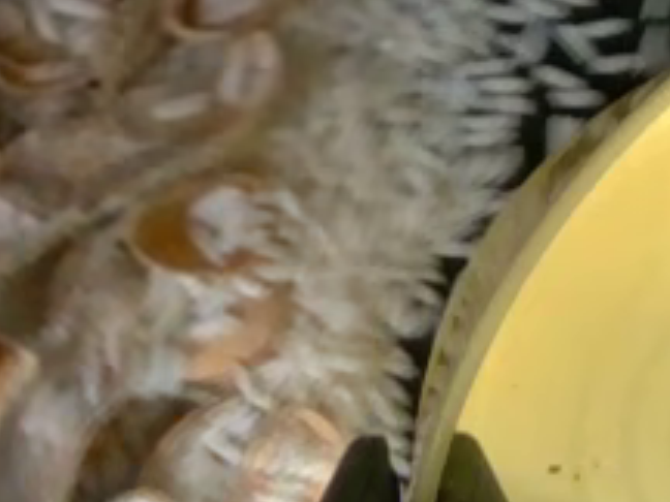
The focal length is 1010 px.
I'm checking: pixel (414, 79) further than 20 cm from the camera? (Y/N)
N
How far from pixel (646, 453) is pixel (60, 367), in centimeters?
My estimate is 7.2 cm.
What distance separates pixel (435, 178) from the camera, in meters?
The depth is 0.126 m.
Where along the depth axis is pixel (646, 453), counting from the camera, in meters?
Roughly 0.130 m.
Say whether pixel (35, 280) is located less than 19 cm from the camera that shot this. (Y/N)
Y
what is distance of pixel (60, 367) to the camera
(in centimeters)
Maybe 11.3 cm.
